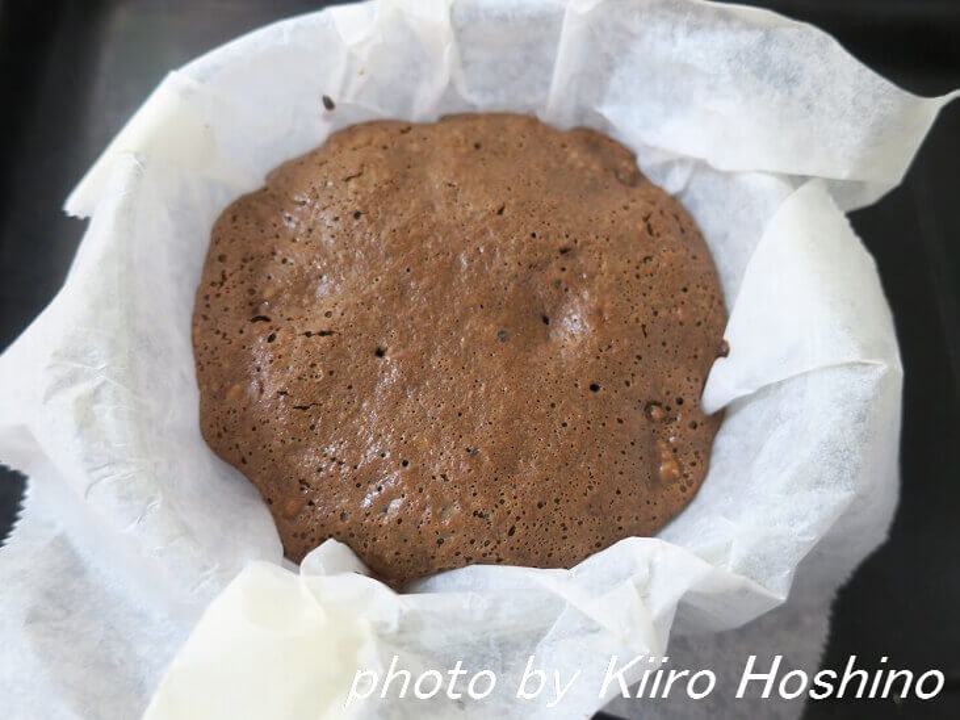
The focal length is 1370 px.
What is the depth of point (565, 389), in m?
0.389
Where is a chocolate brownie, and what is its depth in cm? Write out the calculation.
Pixel: (461, 343)
Edge pixels: (193, 331), (713, 359)
Size in pixels = √((713 - 193)² + (359 - 331)²) = 521 px
True size ≈ 15.0 cm
Depth = focal length × true size / size in pixels = 1370 × 15.0 / 521 = 39.4 cm
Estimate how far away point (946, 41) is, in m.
0.470
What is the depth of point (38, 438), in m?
0.357
